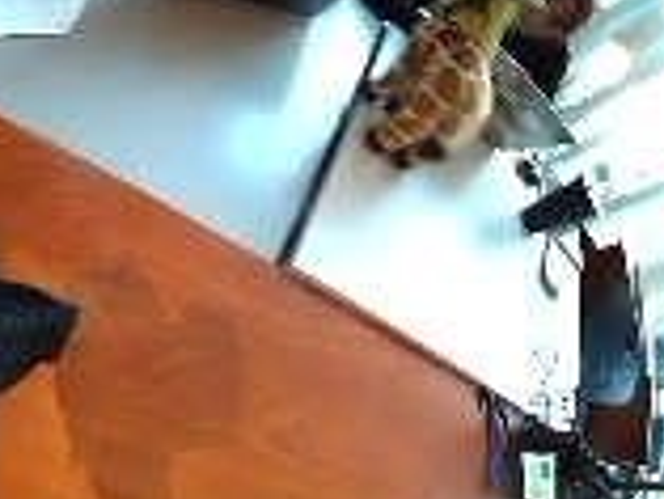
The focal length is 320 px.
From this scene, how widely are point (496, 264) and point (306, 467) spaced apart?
0.447 metres

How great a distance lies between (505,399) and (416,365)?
0.669 ft

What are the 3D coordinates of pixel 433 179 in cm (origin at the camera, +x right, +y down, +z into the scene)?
(16.3, -11.3, 51.3)

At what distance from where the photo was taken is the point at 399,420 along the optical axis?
359 mm

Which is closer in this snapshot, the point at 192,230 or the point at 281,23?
the point at 192,230

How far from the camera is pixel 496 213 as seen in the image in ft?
1.932

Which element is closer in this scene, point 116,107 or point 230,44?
point 116,107

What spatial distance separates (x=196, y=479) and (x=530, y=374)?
1.836 feet

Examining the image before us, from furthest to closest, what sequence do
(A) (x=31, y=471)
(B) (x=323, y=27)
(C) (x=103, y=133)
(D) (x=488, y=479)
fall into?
(B) (x=323, y=27), (D) (x=488, y=479), (C) (x=103, y=133), (A) (x=31, y=471)

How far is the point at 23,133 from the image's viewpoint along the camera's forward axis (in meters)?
0.242

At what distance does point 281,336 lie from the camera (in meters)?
0.318

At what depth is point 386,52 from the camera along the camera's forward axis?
1.956 ft

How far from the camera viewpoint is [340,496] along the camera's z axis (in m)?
0.288

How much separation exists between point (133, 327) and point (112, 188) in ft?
0.486

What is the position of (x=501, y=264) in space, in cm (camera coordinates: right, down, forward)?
(30.0, 1.8, 54.4)

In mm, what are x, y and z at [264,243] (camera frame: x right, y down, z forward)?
(-73, -8, 346)

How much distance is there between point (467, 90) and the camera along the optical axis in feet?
1.109

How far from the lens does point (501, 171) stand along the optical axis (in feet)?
2.168

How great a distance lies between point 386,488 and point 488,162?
2.017 feet

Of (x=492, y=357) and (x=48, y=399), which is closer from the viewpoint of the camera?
(x=48, y=399)

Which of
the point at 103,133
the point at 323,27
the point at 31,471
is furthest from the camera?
the point at 323,27

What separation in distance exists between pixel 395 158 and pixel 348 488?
0.438 metres

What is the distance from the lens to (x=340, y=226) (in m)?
0.384
